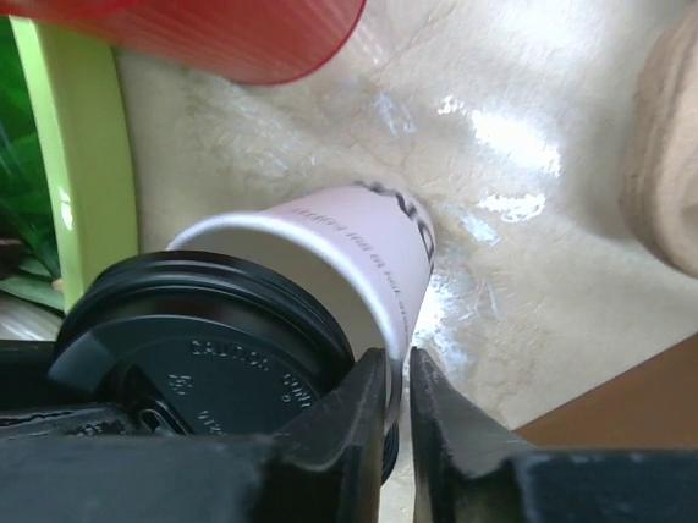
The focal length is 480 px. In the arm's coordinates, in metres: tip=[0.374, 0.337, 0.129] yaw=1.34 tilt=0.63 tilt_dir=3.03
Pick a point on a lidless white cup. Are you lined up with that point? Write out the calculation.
Lidless white cup: pixel (356, 245)
Going straight down, the gripper lands at: (395, 358)
Gap right in the image: about -0.011 m
Gap up in the image: about 0.035 m
Image right, in the arm's axes = (cos(yaw), sin(yaw)) = (cos(1.34), sin(1.34)) = (0.229, 0.973)
Image up, in the arm's axes = (-sin(yaw), cos(yaw)) = (-0.973, 0.229)
Move = gap right * image right + gap up * image up = -0.011 * (0.229, 0.973) + 0.035 * (-0.973, 0.229) = (-0.037, -0.003) m
Target = tip + move = (0.374, 0.337) + (-0.037, -0.003) = (0.337, 0.334) m
Distance to move = sqrt((-0.037)^2 + (-0.003)^2) = 0.037 m
Lined up (within 0.02 m)? 0.037 >= 0.02, so no
